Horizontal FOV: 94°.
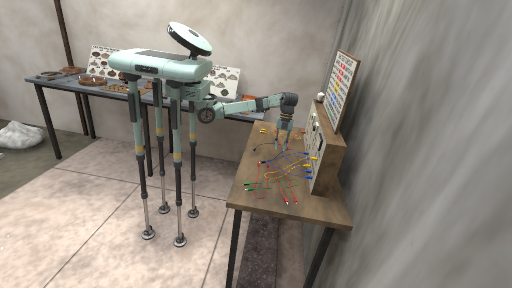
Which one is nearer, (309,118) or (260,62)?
(309,118)

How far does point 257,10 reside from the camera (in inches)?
84.43

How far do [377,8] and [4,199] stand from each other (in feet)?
9.782

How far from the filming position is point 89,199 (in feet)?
6.776

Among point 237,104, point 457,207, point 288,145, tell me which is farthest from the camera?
point 288,145

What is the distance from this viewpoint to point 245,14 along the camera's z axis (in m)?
2.171

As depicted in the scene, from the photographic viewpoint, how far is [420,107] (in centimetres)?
70.6

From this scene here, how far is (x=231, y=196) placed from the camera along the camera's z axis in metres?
1.087

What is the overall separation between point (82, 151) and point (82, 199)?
2.801 ft

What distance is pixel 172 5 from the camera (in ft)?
7.258

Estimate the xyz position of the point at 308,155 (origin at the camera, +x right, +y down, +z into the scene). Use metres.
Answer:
(0.312, 0.068, 1.422)

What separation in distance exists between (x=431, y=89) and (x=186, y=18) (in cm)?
220.2

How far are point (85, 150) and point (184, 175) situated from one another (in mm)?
1201

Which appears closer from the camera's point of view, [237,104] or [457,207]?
[457,207]

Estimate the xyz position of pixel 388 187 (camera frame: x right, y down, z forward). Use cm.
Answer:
(44.5, 14.6, 80.4)

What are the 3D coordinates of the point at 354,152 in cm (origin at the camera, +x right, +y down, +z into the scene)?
(48.2, 4.2, 117.1)

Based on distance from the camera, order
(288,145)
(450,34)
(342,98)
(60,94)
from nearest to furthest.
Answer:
(450,34) → (342,98) → (288,145) → (60,94)

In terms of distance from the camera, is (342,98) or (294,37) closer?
(342,98)

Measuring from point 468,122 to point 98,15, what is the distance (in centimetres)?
295.5

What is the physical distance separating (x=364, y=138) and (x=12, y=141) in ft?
10.831

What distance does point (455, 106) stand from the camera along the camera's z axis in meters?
0.570

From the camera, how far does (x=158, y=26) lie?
231.0 cm

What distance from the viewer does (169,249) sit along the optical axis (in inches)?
68.75
